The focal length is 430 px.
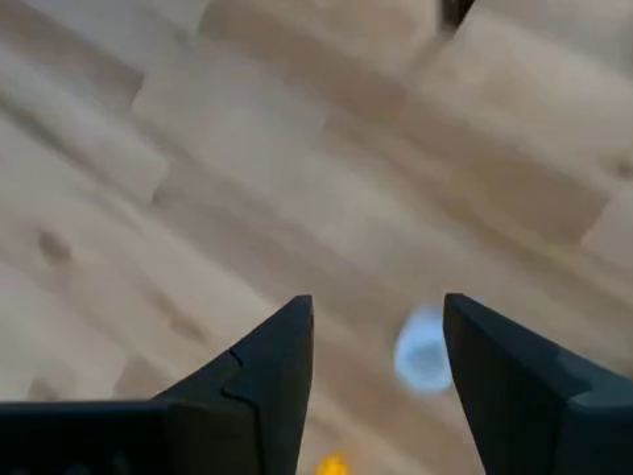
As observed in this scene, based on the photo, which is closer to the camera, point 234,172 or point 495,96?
point 495,96

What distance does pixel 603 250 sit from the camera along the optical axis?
0.24 meters

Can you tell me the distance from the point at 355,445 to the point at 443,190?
0.17 metres

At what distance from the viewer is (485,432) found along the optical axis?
8.1cm

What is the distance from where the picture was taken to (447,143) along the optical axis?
0.26 metres

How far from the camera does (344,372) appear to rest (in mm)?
280

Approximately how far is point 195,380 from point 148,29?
0.32 meters

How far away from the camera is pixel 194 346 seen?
31.0 cm

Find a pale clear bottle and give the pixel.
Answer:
(420, 350)

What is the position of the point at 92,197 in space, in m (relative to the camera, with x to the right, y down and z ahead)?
(-0.167, -0.030, 0.332)

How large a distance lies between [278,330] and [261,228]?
0.703ft

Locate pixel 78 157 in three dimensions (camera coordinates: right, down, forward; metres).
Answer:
(-0.180, -0.060, 0.335)

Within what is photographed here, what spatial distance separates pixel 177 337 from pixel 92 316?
0.239 ft

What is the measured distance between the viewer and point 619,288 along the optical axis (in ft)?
0.77

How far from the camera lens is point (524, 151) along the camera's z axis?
0.25 m

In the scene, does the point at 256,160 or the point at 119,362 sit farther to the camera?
the point at 119,362

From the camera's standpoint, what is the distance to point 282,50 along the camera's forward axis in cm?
28.8

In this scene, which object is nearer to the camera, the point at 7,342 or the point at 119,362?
the point at 119,362
